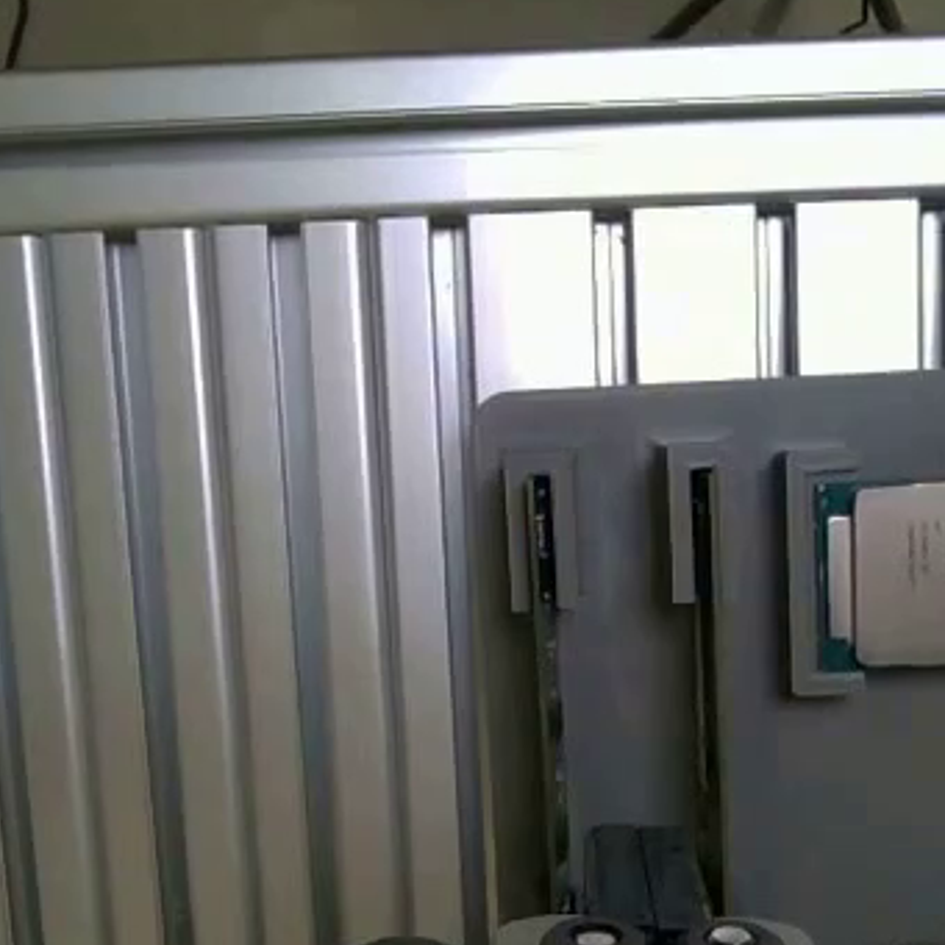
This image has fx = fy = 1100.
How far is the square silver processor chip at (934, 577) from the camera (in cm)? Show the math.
Physical size ≈ 4.1 cm
Edges: (932, 485), (937, 663)
Size in pixels = √((937 − 932)² + (663 − 485)²) = 178 px
Distance from the camera = focal length × physical size / size in pixels = 1100 × 4.1 / 178 = 25.3 cm
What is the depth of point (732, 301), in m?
0.267
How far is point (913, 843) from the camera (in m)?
0.274
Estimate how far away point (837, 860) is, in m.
0.275
